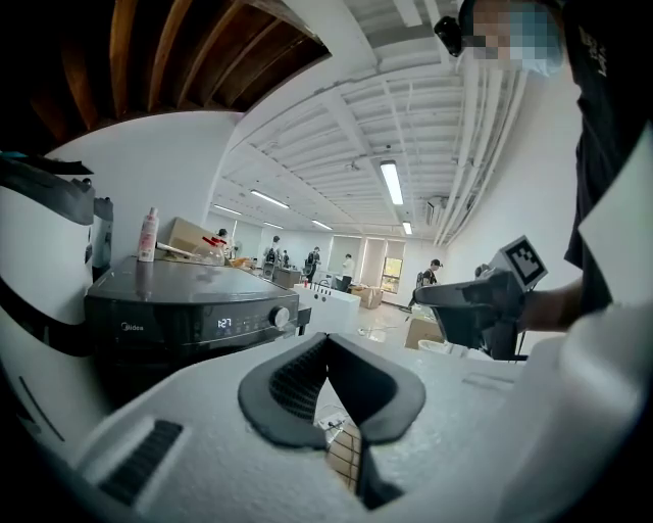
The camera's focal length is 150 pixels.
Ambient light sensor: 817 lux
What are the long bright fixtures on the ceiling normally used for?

They are used to light up the room.

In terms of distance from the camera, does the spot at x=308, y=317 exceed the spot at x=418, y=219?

No

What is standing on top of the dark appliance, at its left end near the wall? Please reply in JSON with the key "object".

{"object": "a bottle"}

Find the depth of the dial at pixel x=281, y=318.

Approximately 1.5 feet

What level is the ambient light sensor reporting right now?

The ambient light sensor is reporting 817 lux.

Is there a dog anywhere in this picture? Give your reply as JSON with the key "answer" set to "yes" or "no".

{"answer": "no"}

